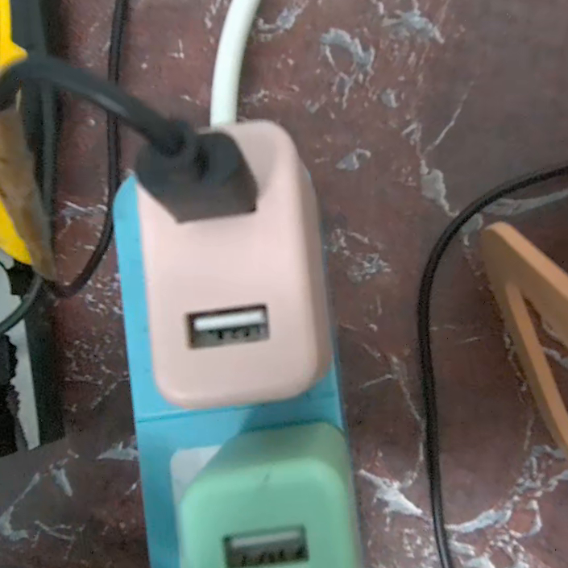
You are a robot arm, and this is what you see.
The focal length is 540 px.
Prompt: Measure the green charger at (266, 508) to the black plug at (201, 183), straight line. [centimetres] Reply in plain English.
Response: Roughly 4.6 centimeters.

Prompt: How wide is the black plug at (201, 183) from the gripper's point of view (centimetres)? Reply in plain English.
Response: My estimate is 1.5 centimeters.

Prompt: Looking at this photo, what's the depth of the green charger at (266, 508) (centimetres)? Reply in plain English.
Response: Its depth is about 8.4 centimeters.

